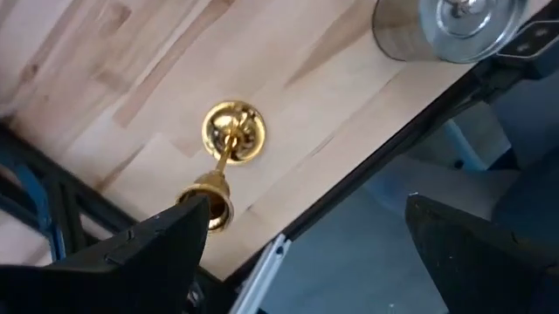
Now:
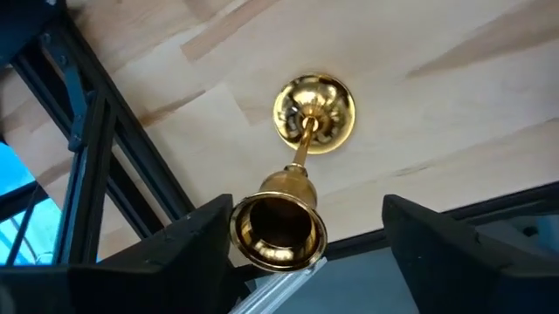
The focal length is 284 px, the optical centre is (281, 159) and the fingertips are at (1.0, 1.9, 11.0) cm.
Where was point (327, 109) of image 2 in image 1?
[241, 127]
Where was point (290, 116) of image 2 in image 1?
[215, 140]
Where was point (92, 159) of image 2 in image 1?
[67, 232]
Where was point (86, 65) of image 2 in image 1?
[32, 159]
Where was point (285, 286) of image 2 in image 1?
[265, 274]
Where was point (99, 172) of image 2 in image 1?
[76, 242]
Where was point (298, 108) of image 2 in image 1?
[219, 131]
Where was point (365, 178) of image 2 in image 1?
[291, 165]
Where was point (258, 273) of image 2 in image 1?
[242, 277]
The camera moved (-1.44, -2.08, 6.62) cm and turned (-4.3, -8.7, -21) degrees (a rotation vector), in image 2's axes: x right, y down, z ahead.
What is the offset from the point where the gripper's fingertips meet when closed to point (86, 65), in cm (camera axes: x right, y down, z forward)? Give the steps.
Match in image 1: (32, 159)
Lens distortion: small
Without the rotation = (32, 159) rotated by (4.3, 8.7, 21) degrees = (114, 66)
Parallax in x = 114 - 86 = 28 px
Pixels from centre = 114 - 281 = -167 px
Depth = (focal length · move right - pixels from centre · move ahead) / parallax = (284 · (-1.44) - (-167) · 6.62) / 28 = (-408.96 - (-1105.54)) / 28 = 696.58 / 28 = 24.9 cm
Right of the camera ≈ -17.3 cm
Down from the camera ≈ -8.4 cm
Offset = (right, down, depth) - fingertips = (-17.3, -8.4, 24.9) - (1.0, 1.9, 11.0) = (-18.3, -10.3, 13.9) cm
Would closing now pinch that exact spot? no
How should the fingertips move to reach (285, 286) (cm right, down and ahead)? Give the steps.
Match in image 1: (265, 274)
Lens distortion: small
Without the rotation = (265, 274) rotated by (4.3, 8.7, 21) degrees = (272, 244)
Parallax in y = 244 - 286 = -42 px
Pixels from centre = 244 - 159 = 85 px
Depth = (focal length · move down - pixels from centre · move ahead) / parallax = (284 · (-2.08) - 85 · 6.62) / (-42) = (-590.72 - 562.7) / (-42) = -1153.42 / (-42) = 27.5 cm
Right of the camera = (x - centre x) · depth / focal length = (285 - 281) · 27.5 / 284 = 0.4 cm
Down from the camera = (y - centre y) · depth / focal length = (286 - 159) · 27.5 / 284 = 12.3 cm
Offset = (right, down, depth) - fingertips = (0.4, 12.3, 27.5) - (1.0, 1.9, 11.0) = (-0.6, 10.4, 16.5) cm
Would closing now pinch that exact spot? no
